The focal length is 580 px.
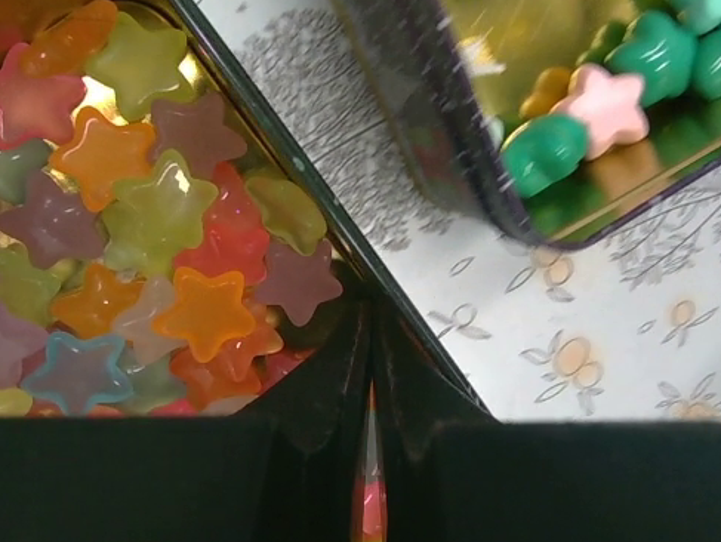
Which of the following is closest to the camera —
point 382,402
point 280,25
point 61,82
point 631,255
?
point 382,402

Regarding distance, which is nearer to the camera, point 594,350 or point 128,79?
point 128,79

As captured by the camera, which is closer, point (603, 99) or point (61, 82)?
point (61, 82)

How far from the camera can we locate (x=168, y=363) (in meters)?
0.129

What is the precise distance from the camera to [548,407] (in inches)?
7.27

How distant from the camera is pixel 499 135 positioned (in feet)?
0.502

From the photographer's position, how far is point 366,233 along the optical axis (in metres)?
0.155

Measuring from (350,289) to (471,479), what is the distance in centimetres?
10.2

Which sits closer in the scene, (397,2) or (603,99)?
(397,2)

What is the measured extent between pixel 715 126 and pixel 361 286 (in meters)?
0.092

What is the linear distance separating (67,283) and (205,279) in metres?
0.029

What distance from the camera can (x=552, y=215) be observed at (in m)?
0.124

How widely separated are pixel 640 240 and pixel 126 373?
0.494 ft

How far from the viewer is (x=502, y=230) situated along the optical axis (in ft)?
0.385

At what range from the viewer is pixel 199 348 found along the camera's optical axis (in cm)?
12.9

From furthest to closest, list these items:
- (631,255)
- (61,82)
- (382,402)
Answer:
(631,255) → (61,82) → (382,402)

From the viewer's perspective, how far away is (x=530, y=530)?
30 mm

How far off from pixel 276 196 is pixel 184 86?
0.029 metres

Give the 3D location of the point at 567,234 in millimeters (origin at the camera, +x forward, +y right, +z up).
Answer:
(111, 40, 7)

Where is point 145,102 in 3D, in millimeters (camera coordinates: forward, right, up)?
(120, -44, 35)

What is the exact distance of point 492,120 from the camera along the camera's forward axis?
15.3 centimetres

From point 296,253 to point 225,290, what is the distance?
0.057 ft

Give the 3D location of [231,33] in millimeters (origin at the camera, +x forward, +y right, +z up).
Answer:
(135, -30, 56)
